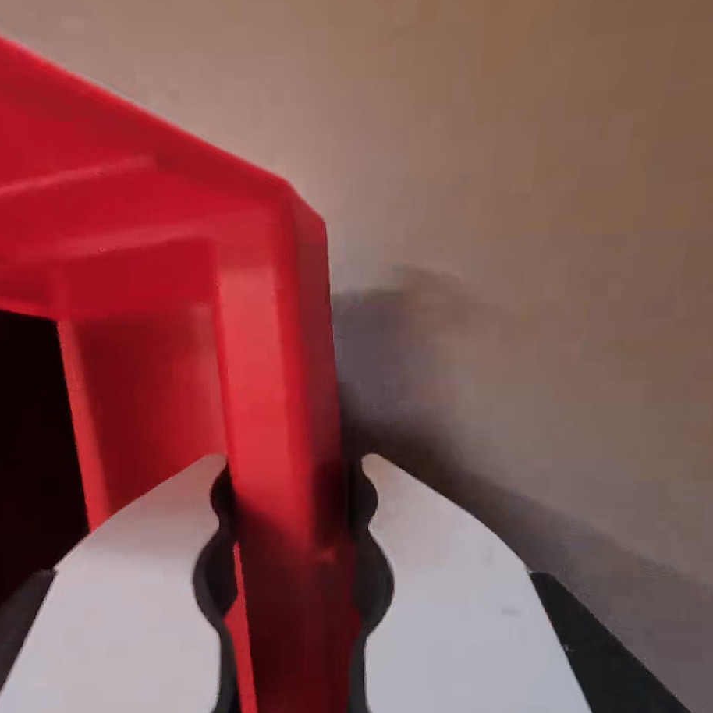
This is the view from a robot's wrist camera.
Input: If I'm looking through this camera, how far away is the point at (270, 624) in centimetres?
Output: 11.1 centimetres
Input: Find which of the point at (172, 339) and the point at (324, 377) lies farther from the camera.
Output: the point at (172, 339)
Input: Is it more than 5 centimetres from the camera to the point at (7, 166)?
Output: yep
